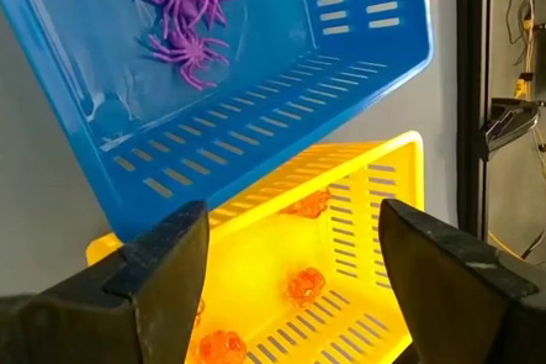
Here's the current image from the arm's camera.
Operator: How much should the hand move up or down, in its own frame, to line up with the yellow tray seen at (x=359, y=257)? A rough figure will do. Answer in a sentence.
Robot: It's 3 inches down.
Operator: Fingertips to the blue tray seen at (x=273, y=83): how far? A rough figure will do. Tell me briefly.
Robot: 3 inches.
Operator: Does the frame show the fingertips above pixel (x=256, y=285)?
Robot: Yes.
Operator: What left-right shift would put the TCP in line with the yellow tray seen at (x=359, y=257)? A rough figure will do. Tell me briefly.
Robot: About 2 inches right, I think.
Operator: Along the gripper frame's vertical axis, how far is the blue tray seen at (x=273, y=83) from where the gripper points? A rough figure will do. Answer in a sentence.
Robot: The gripper should go 1 inch up.
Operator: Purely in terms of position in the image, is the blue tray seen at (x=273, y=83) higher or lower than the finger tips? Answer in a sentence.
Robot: The blue tray seen at (x=273, y=83) is higher in the image.
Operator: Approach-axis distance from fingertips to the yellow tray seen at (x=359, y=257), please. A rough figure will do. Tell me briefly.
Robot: Estimated 4 inches.
